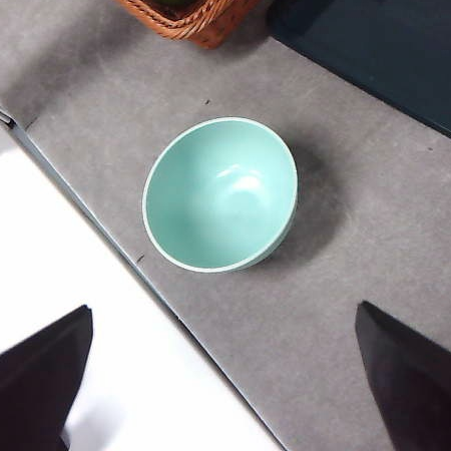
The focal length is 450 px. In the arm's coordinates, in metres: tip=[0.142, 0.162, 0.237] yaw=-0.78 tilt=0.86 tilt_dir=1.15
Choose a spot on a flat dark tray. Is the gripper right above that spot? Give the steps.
Flat dark tray: pixel (437, 51)
Going straight down, the gripper lands at: (345, 374)
Gap right in the picture ≈ 0.096 m
Gap up in the picture ≈ 0.237 m
Picture right, in the arm's axes = (cos(yaw), sin(yaw)) = (cos(-0.78), sin(-0.78)) = (0.711, -0.703)
Picture up, in the arm's axes = (-sin(yaw), cos(yaw)) = (0.703, 0.711)
Move = gap right × picture right + gap up × picture up = 0.096 × (0.711, -0.703) + 0.237 × (0.703, 0.711) = (0.235, 0.101) m
New position = tip + move = (0.142, 0.162) + (0.235, 0.101) = (0.377, 0.263) m
Distance to move = √(0.235² + 0.101²) = 0.256 m
Lined up (within 0.02 m)? 0.256 ≥ 0.02, so no
